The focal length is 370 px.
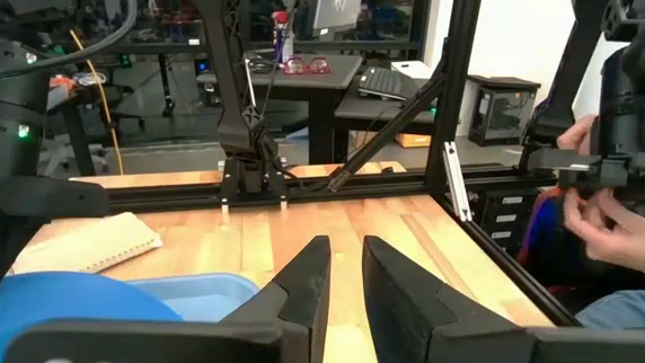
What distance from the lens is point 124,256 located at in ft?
1.72

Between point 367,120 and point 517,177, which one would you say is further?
point 367,120

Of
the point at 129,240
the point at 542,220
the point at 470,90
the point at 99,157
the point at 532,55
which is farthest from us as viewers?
the point at 470,90

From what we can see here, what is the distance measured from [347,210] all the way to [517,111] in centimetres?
346.9

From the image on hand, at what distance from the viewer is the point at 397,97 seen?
1.20 m

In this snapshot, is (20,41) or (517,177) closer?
(20,41)

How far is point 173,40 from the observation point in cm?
337.0

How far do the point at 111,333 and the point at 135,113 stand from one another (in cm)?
396.5

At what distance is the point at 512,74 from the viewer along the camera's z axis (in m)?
3.41

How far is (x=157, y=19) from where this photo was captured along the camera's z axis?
10.833ft

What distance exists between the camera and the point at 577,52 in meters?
0.69

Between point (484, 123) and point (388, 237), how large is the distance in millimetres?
3330

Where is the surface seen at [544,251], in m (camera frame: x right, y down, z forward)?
(0.464, 0.148, 0.772)

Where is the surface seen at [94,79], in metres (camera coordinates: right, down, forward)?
(-1.290, -0.576, 2.014)

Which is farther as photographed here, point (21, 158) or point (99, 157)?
point (99, 157)

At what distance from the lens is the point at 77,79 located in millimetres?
1919

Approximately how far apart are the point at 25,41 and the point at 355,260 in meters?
0.46

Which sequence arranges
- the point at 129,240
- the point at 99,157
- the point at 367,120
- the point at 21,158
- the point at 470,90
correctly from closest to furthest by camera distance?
1. the point at 21,158
2. the point at 129,240
3. the point at 367,120
4. the point at 99,157
5. the point at 470,90

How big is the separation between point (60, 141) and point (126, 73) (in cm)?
119.3

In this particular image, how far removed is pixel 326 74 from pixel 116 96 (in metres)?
2.96

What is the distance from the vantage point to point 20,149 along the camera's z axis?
0.864ft

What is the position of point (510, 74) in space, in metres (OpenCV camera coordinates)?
(1.723, -0.980, 3.410)

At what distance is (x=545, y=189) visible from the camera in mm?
812
